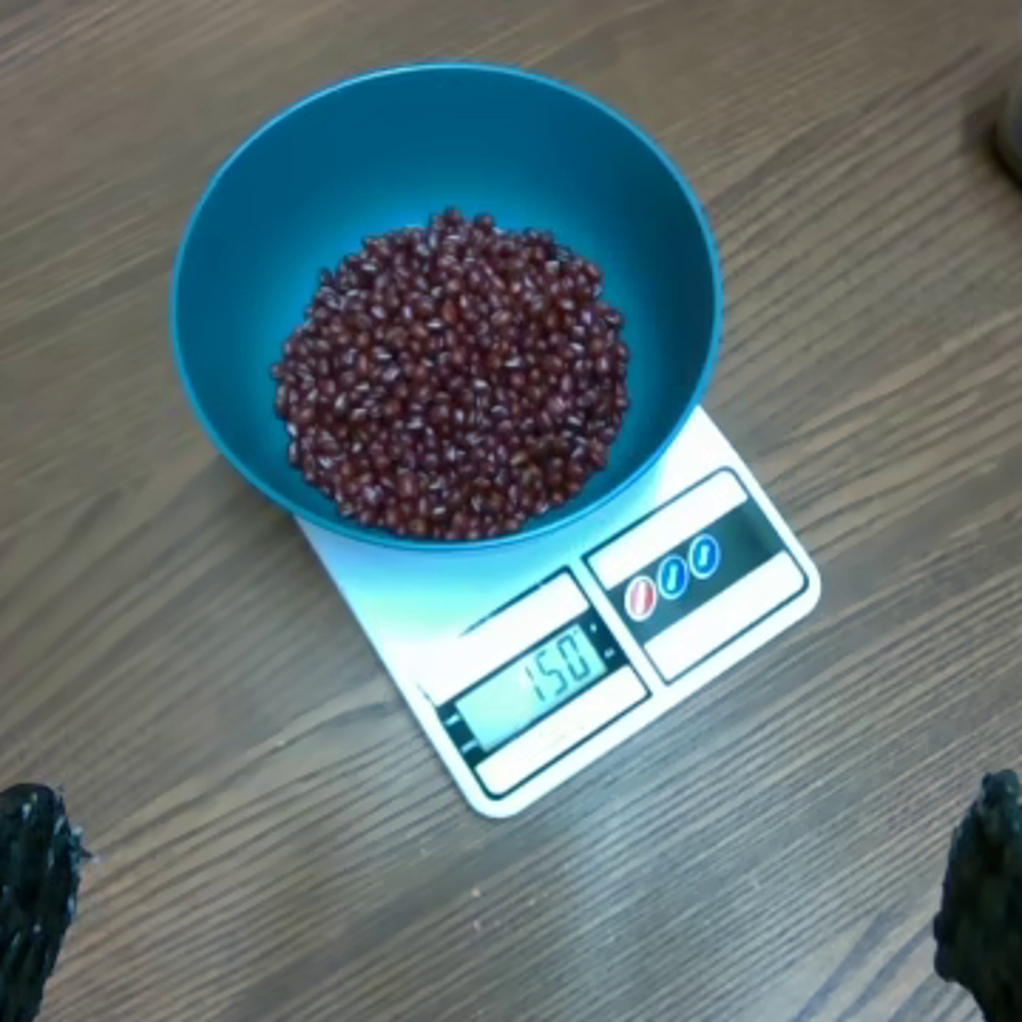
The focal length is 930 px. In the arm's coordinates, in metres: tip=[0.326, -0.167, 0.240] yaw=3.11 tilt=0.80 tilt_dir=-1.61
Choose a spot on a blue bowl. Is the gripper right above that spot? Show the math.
Blue bowl: at (242, 242)
Where the gripper would land: (510, 845)
Offset right in the picture: about -0.092 m
Offset up in the picture: about 0.188 m
Picture right, in the arm's axes = (cos(yaw), sin(yaw)) = (cos(3.11), sin(3.11)) = (-1.000, 0.032)
Picture up, in the arm's axes = (-sin(yaw), cos(yaw)) = (-0.032, -1.000)
Move = offset right * picture right + offset up * picture up = -0.092 * (-1.000, 0.032) + 0.188 * (-0.032, -1.000) = (0.086, -0.191) m
Goal = tip + move = (0.326, -0.167) + (0.086, -0.191) = (0.412, -0.358) m
Distance to move = sqrt(0.086^2 + (-0.191)^2) = 0.209 m
Lined up (within 0.02 m)? 0.209 >= 0.02, so no
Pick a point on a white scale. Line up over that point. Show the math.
White scale: at (677, 580)
Where the gripper would land: (510, 845)
Offset right in the picture: about 0.060 m
Offset up in the picture: about 0.093 m
Picture right, in the arm's axes = (cos(yaw), sin(yaw)) = (cos(3.11), sin(3.11)) = (-1.000, 0.032)
Picture up, in the arm's axes = (-sin(yaw), cos(yaw)) = (-0.032, -1.000)
Move = offset right * picture right + offset up * picture up = 0.060 * (-1.000, 0.032) + 0.093 * (-0.032, -1.000) = (-0.063, -0.091) m
Goal = tip + move = (0.326, -0.167) + (-0.063, -0.091) = (0.263, -0.258) m
Distance to move = sqrt((-0.063)^2 + (-0.091)^2) = 0.111 m
Lined up to begin with (within 0.02 m)? 0.111 >= 0.02, so no
